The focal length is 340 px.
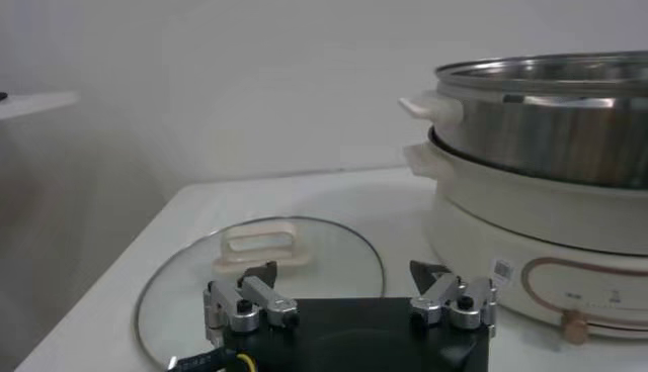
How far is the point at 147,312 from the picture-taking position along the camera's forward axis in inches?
14.93

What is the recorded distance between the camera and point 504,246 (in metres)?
0.296

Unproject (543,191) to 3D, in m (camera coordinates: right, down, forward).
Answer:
(0.171, 0.000, 0.259)

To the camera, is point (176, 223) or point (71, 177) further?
point (71, 177)

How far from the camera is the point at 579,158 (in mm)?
237

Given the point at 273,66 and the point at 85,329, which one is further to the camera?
the point at 273,66

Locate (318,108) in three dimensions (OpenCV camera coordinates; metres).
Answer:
(-0.011, -0.164, 0.663)

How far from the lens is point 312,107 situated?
662 millimetres

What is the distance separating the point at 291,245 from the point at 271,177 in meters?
0.338

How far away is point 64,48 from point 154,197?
315mm

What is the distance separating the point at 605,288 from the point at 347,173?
0.491m

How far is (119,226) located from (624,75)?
0.918m

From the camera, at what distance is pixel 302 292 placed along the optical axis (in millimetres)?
387

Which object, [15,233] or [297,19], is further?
[15,233]

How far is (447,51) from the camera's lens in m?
0.631

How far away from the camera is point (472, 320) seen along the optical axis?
0.148 meters

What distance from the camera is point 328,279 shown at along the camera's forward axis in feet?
1.324

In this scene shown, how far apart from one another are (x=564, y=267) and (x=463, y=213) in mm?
93

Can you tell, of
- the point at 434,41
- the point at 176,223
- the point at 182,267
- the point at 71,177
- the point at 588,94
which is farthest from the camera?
the point at 71,177

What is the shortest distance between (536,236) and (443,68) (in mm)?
226

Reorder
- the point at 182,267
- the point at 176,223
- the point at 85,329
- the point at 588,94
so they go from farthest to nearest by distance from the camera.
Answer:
1. the point at 176,223
2. the point at 182,267
3. the point at 85,329
4. the point at 588,94

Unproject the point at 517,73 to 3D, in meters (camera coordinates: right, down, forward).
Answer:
(0.256, -0.157, 0.438)

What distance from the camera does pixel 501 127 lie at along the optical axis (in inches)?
10.61
